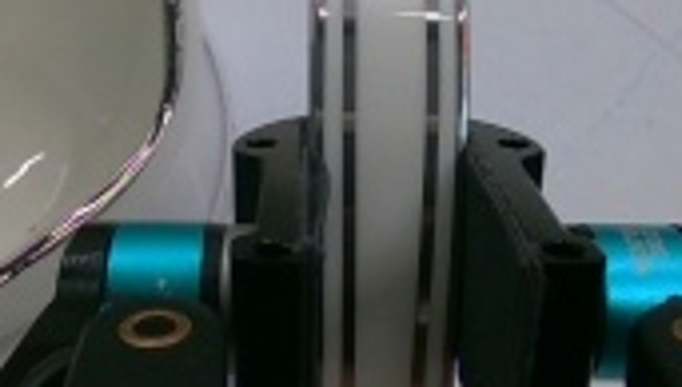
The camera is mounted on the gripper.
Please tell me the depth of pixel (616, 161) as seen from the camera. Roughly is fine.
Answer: 26 cm
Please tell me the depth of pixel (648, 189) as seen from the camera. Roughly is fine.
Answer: 26 cm
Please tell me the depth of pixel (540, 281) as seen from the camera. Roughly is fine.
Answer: 7 cm
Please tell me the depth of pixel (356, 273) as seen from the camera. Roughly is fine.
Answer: 9 cm
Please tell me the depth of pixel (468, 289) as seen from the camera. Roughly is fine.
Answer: 9 cm
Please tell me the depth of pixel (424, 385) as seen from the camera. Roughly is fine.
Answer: 9 cm
